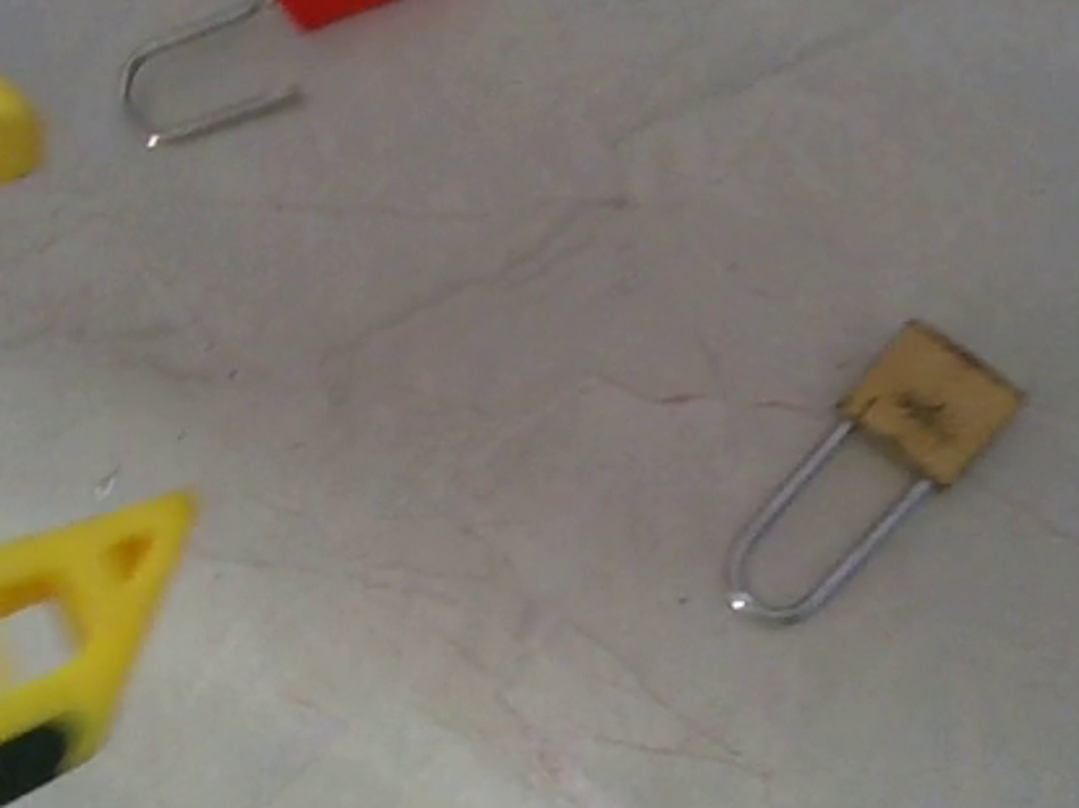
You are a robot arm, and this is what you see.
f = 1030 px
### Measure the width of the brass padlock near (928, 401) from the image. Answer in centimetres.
2.5 centimetres

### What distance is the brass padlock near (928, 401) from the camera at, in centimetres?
22.0 centimetres

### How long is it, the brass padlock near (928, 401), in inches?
2.9 inches

